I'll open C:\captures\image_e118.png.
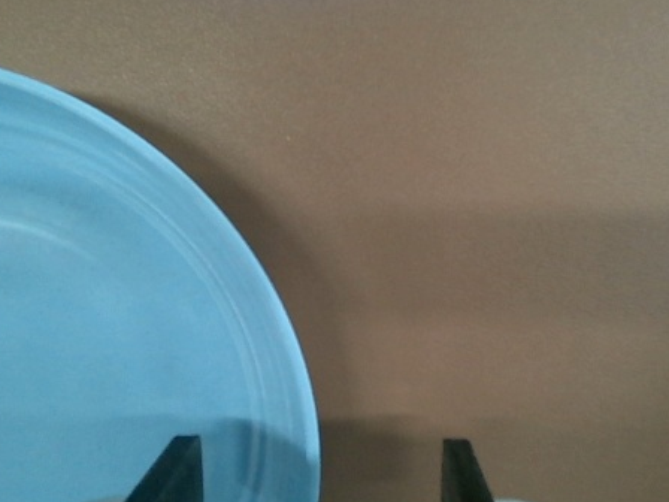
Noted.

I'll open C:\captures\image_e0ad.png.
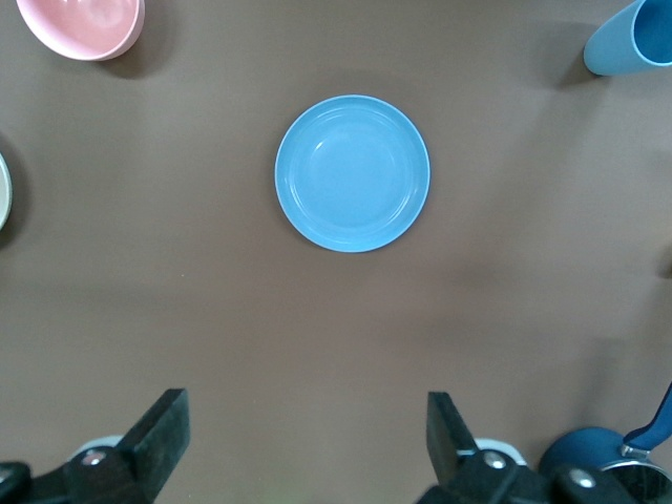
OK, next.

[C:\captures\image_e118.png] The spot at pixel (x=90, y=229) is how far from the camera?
16.1 centimetres
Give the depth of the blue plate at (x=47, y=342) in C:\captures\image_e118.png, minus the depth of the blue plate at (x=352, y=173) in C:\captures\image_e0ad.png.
-37.3 centimetres
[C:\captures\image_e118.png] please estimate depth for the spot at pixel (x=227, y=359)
16.0 centimetres
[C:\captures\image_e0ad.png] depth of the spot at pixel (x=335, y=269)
57.2 centimetres
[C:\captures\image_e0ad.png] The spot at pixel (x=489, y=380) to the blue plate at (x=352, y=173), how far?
37.1 centimetres
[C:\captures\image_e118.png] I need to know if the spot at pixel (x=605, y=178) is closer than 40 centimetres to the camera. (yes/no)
Yes
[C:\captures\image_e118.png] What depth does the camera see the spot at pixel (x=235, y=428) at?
16.3 centimetres
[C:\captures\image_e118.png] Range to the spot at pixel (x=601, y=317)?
16.0 centimetres
